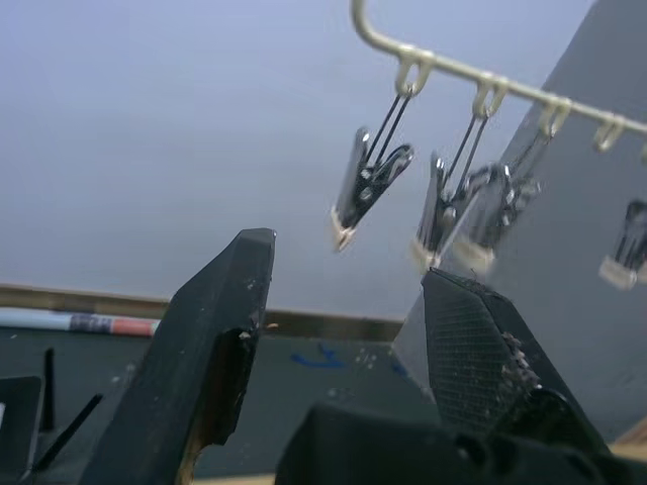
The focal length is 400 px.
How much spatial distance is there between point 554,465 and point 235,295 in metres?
0.051

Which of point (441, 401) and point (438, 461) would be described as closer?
point (438, 461)

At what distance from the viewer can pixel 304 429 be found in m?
0.046

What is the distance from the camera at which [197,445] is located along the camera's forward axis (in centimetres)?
6.4

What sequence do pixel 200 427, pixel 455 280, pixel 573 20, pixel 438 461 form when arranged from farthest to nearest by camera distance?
1. pixel 573 20
2. pixel 455 280
3. pixel 200 427
4. pixel 438 461

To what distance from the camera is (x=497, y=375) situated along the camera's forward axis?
0.068 metres

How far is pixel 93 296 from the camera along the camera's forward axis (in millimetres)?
868

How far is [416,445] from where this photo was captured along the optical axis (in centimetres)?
4.3

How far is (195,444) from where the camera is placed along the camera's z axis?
63 mm

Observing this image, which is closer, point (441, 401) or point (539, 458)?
point (539, 458)

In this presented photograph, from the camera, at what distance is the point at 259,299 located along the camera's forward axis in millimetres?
71

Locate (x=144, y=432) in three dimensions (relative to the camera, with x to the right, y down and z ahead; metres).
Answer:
(-0.026, 0.027, 0.057)

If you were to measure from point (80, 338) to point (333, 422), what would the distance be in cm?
89.7

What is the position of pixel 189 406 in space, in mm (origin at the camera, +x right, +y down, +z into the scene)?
(-20, 25, 60)

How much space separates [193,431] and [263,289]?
2.5cm

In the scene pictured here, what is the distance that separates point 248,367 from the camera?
0.067 m

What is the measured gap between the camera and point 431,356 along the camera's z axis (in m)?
0.093

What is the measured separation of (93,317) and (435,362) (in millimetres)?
910

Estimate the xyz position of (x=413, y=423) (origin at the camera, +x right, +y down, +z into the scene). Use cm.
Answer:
(1.0, 2.1, 4.5)

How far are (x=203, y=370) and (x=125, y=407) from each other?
0.012m

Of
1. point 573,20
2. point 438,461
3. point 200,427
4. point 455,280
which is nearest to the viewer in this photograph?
point 438,461

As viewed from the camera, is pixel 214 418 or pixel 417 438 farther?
pixel 214 418
